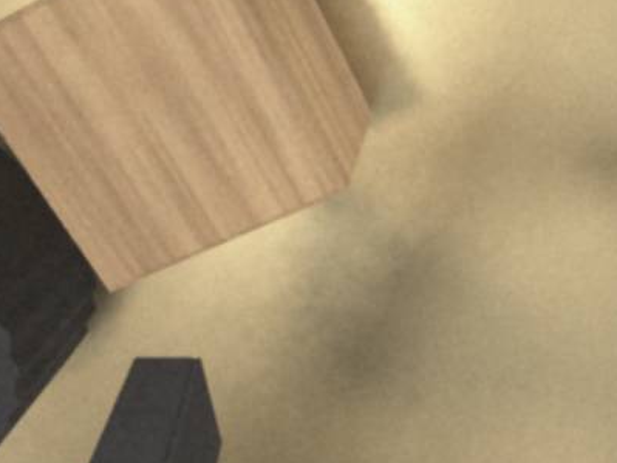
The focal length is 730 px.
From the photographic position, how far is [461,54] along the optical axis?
0.12 m

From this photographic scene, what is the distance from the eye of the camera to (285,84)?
0.299 feet

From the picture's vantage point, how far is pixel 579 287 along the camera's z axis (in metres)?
0.14

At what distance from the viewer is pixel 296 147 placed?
0.308 feet

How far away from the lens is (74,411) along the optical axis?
170 mm

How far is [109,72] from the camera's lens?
0.09 m

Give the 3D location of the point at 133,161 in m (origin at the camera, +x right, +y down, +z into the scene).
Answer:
(-0.022, -0.009, 0.098)

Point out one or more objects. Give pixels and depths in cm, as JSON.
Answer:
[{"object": "cube", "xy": [173, 95], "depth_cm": 9.4}]

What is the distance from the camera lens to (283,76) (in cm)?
9.1

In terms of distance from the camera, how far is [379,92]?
0.13 meters
